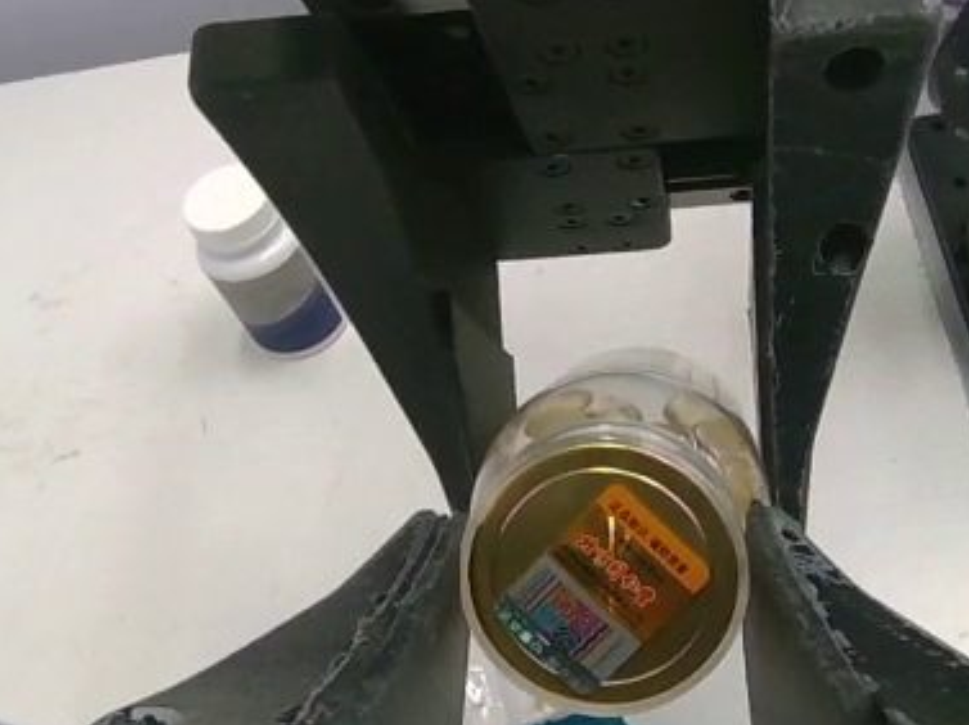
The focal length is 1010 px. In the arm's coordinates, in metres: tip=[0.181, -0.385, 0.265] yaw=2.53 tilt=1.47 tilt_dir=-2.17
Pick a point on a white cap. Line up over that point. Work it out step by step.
White cap: pixel (230, 212)
Spot straight below the gripper: (610, 535)
Gap right in the picture ≈ -0.187 m
Gap up in the picture ≈ 0.235 m
Picture right, in the arm's axes = (cos(yaw), sin(yaw)) = (cos(2.53), sin(2.53)) = (-0.819, 0.574)
Picture up, in the arm's axes = (-sin(yaw), cos(yaw)) = (-0.574, -0.819)
Move = gap right * picture right + gap up * picture up = -0.187 * (-0.819, 0.574) + 0.235 * (-0.574, -0.819) = (0.018, -0.300) m
Goal = tip + move = (0.181, -0.385) + (0.018, -0.300) = (0.199, -0.685) m
Length of the move = sqrt(0.018^2 + (-0.300)^2) = 0.301 m
Lined up already (within 0.02 m)? 0.301 >= 0.02, so no
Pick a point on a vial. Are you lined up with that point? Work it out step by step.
Vial: pixel (253, 255)
Spot straight below the gripper: (610, 535)
Gap right in the picture ≈ -0.183 m
Gap up in the picture ≈ 0.226 m
Picture right, in the arm's axes = (cos(yaw), sin(yaw)) = (cos(2.53), sin(2.53)) = (-0.819, 0.574)
Picture up, in the arm's axes = (-sin(yaw), cos(yaw)) = (-0.574, -0.819)
Move = gap right * picture right + gap up * picture up = -0.183 * (-0.819, 0.574) + 0.226 * (-0.574, -0.819) = (0.020, -0.290) m
Goal = tip + move = (0.181, -0.385) + (0.020, -0.290) = (0.201, -0.675) m
Length of the move = sqrt(0.020^2 + (-0.290)^2) = 0.291 m
Lined up (within 0.02 m)? 0.291 >= 0.02, so no
